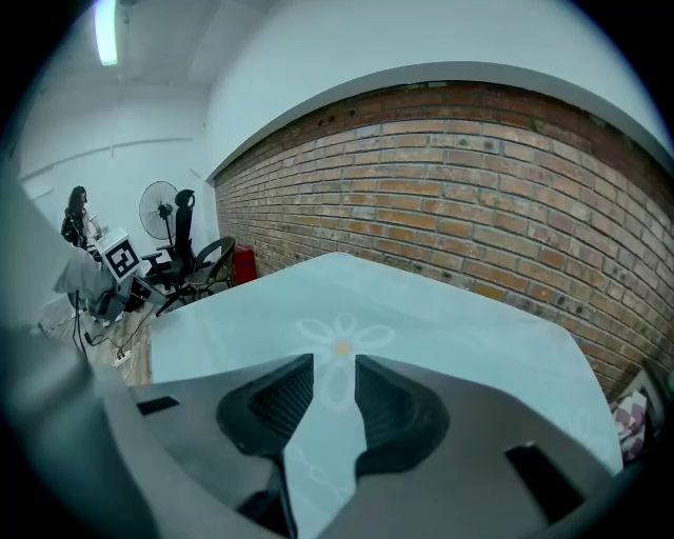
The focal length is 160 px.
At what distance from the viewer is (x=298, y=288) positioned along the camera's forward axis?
0.353 m

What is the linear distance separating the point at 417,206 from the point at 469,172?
0.696 ft

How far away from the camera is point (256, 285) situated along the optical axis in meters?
0.353

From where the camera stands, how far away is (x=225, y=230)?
195.3cm

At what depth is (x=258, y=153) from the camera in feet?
3.300

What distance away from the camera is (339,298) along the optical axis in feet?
1.079

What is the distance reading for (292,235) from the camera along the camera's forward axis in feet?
3.298

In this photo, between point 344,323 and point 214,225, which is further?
point 214,225

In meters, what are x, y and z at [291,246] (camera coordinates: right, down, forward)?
(-0.300, -0.199, 1.046)

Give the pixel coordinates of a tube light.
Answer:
[107,32]

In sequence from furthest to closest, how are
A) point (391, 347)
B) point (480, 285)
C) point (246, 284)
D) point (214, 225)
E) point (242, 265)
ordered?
1. point (214, 225)
2. point (242, 265)
3. point (480, 285)
4. point (246, 284)
5. point (391, 347)

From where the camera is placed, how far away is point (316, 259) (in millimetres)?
542

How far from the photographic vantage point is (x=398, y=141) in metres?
0.463

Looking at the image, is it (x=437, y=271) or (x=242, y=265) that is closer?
(x=437, y=271)

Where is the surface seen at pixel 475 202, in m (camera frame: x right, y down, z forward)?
(0.447, -0.235, 0.383)

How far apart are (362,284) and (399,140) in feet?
1.825

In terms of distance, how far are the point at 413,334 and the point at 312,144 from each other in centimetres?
95.0

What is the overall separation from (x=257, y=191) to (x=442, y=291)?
4.659ft
